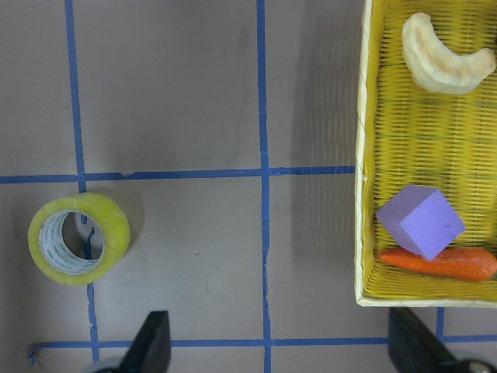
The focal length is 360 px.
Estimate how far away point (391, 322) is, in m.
0.142
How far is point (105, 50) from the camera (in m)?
0.460
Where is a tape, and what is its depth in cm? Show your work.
Location: (63, 266)
Opposite edges: (67, 196), (91, 282)
Span in pixels = √((91 − 67)² + (282 − 196)²) = 89 px
Actual span ≈ 10.9 cm
Distance from the camera = focal length × actual span ÷ span in pixels = 360 × 10.9 ÷ 89 = 44.1 cm
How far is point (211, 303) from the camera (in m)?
0.497
